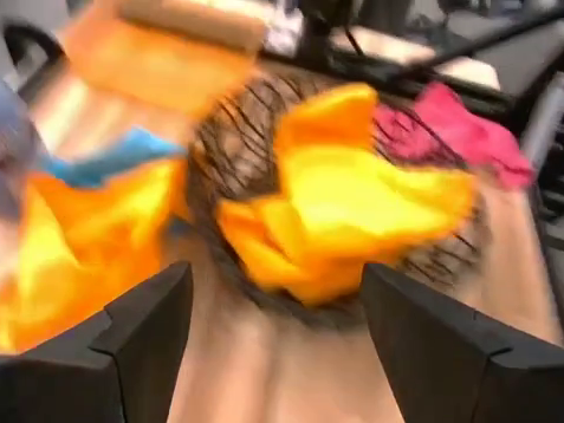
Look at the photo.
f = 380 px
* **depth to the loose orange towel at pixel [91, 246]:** 36.7 centimeters
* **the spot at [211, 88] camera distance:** 57.6 centimeters
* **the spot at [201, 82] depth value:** 57.8 centimeters
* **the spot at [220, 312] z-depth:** 39.7 centimeters
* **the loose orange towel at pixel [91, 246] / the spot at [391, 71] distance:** 54.1 centimeters
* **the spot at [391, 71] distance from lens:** 65.5 centimeters
